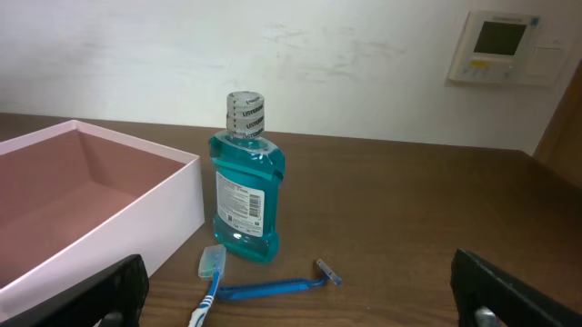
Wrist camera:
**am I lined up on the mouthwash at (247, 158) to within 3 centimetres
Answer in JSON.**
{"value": false}

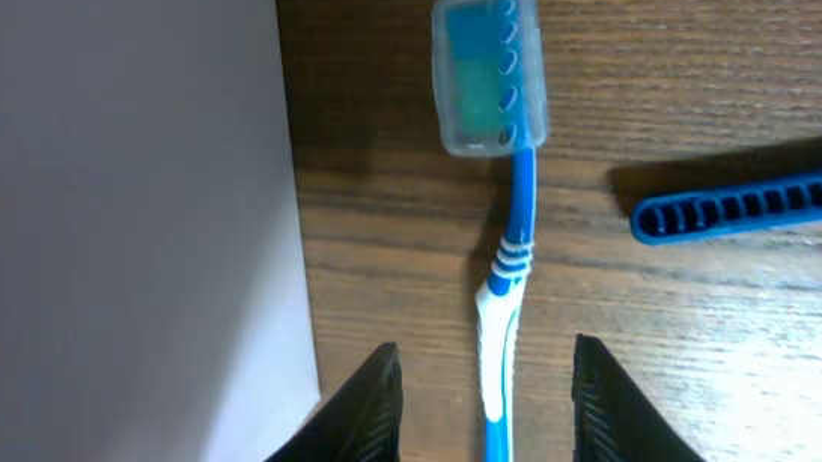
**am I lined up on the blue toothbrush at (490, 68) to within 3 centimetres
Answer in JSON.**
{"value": false}

